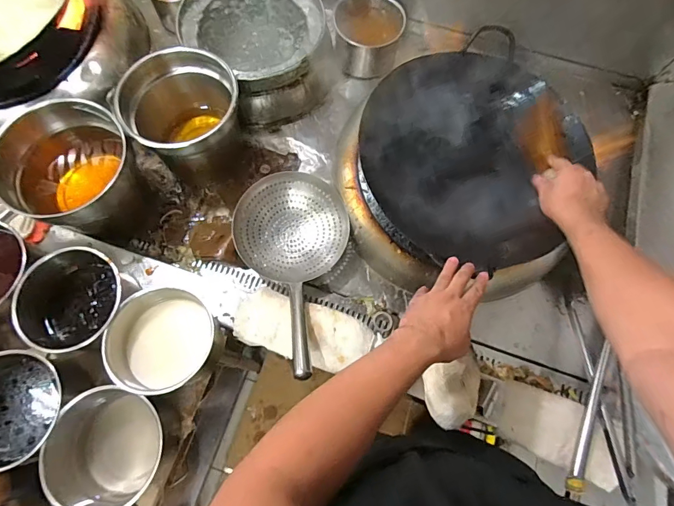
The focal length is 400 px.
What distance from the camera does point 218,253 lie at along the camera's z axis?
814mm

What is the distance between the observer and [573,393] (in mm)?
782

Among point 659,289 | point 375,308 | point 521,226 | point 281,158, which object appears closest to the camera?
point 659,289

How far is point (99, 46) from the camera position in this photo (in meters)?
0.874

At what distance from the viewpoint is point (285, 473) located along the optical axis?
13.85 inches

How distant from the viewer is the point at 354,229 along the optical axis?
0.807 meters

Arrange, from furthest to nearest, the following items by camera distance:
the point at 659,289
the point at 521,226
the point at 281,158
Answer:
the point at 281,158, the point at 521,226, the point at 659,289

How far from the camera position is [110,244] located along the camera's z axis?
2.597 feet

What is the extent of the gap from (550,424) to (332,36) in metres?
0.922

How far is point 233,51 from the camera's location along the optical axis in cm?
82.6

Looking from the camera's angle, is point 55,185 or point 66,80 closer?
point 55,185

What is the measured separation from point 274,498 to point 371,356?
17.9cm

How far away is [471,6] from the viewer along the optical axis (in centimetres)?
98.7

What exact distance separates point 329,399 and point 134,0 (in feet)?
3.705

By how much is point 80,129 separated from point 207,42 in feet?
1.065

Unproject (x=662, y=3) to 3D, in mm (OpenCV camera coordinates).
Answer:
(636, -489, 774)

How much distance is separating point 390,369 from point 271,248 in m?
0.461

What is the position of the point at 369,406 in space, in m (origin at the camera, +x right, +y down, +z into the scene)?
(0.034, 0.161, 0.426)

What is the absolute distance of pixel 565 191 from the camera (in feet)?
1.960

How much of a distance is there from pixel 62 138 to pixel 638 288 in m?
0.913

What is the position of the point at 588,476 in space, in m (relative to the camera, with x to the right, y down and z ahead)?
(0.413, 0.365, 0.676)

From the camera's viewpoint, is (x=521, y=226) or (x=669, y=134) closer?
(x=521, y=226)

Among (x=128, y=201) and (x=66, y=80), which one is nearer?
(x=128, y=201)
